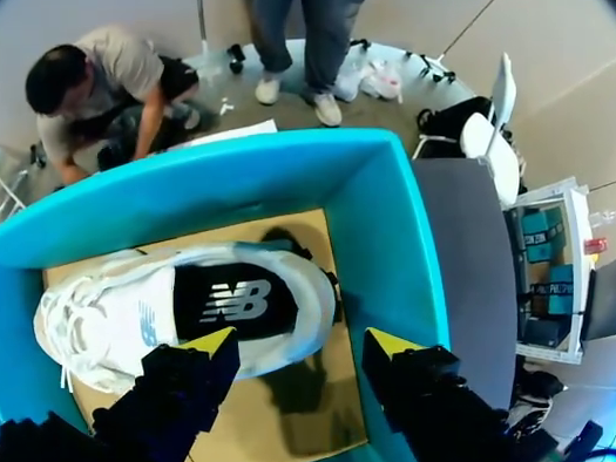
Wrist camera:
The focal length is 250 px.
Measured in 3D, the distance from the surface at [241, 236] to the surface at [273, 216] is 1.4 in.
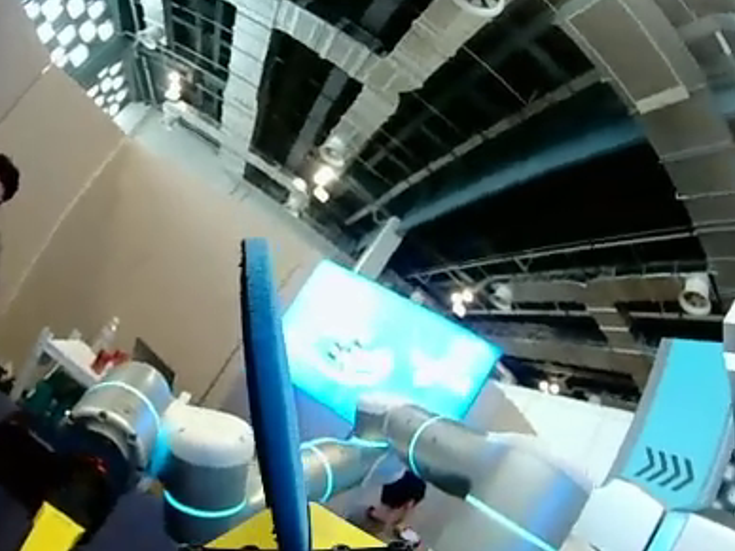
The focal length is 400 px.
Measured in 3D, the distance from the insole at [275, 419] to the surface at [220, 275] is 90.1 in.
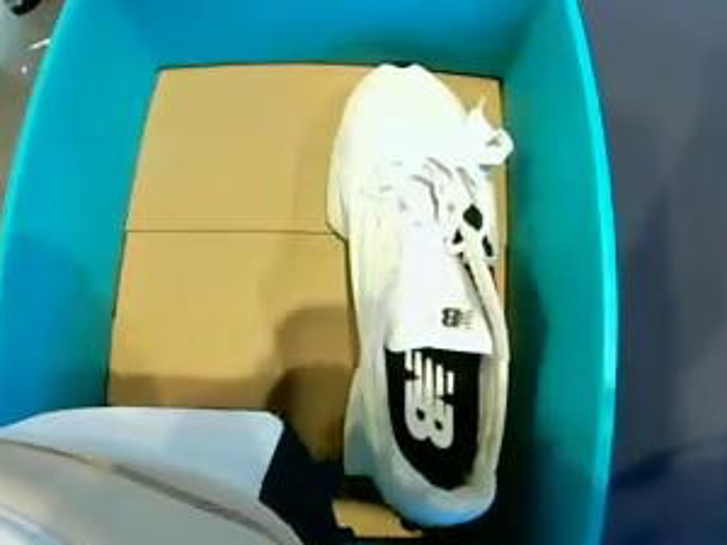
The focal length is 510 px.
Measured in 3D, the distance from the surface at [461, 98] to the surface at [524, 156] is 3.3 in.
